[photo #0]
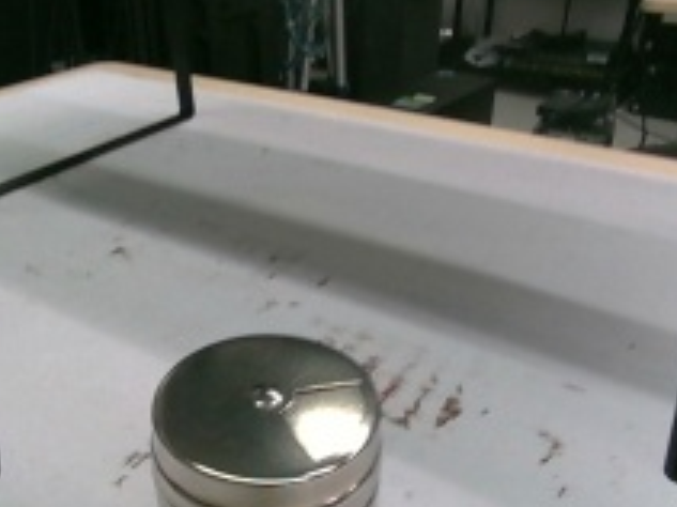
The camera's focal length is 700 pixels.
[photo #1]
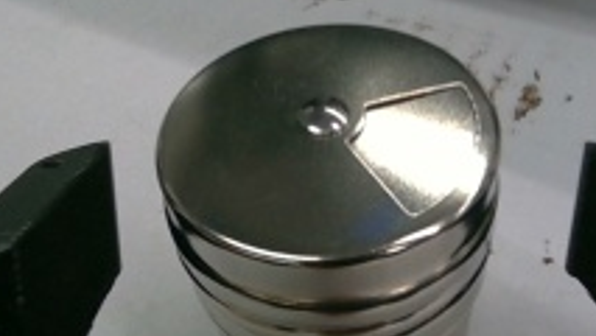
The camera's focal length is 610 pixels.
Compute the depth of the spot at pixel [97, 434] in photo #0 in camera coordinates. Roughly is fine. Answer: 221 mm
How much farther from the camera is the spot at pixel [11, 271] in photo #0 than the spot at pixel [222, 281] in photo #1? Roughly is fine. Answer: 237 mm
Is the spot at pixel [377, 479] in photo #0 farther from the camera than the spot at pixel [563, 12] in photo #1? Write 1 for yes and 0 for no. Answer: 0
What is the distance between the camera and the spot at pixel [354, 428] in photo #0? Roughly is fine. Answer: 116 mm
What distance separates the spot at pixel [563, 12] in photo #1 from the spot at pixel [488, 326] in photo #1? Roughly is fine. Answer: 127 mm
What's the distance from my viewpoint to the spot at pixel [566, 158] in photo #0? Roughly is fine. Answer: 445 mm
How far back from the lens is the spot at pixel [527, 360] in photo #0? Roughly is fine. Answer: 264 mm
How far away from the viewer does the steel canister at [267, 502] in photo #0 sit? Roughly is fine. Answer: 107 mm
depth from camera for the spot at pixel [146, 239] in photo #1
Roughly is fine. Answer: 165 mm
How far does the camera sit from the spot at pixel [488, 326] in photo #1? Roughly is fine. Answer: 137 mm
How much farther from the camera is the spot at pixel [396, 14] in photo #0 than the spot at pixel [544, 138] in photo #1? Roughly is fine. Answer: 2191 mm
